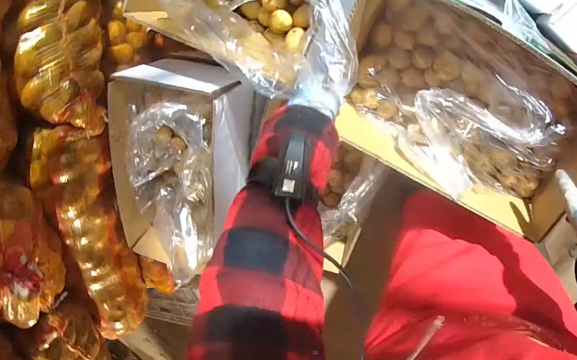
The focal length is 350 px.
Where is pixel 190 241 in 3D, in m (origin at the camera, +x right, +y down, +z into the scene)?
(-0.213, 0.124, 0.722)

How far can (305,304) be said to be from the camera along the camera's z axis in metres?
0.297

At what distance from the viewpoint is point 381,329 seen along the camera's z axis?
1.498ft

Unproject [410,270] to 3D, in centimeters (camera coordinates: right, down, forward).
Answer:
(19.3, 14.9, 53.4)

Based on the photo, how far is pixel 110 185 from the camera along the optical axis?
717mm

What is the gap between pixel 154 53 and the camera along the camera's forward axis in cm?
81.0

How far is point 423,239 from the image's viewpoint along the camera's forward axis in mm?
594

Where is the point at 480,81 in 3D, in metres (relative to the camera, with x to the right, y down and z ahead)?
(0.293, -0.160, 0.479)

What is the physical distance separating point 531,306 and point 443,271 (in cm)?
15.4

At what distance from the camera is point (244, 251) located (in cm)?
32.7

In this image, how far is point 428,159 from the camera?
48.9 centimetres

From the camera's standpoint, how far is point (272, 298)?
0.283m

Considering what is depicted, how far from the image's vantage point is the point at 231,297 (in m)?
0.286
